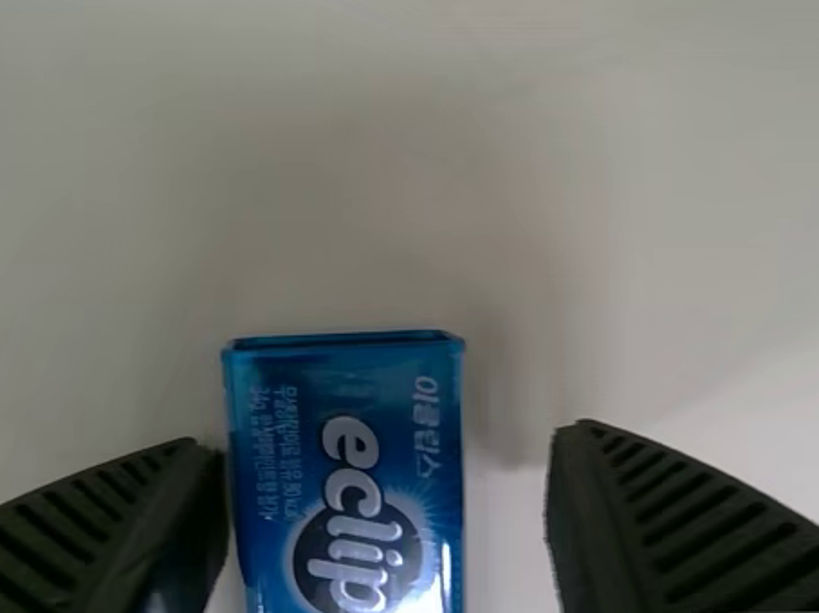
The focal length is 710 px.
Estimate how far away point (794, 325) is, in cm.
13.1
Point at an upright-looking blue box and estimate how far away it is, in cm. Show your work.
Location: (345, 419)
Opposite edges: (240, 562), (461, 552)
Size in the image = √((461 − 240)² + (562 − 552)²) = 221 px
Real size ≈ 3.5 cm
Depth = focal length × real size ÷ size in the image = 710 × 3.5 ÷ 221 = 11.2 cm
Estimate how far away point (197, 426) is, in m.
0.12
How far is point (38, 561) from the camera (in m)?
0.08
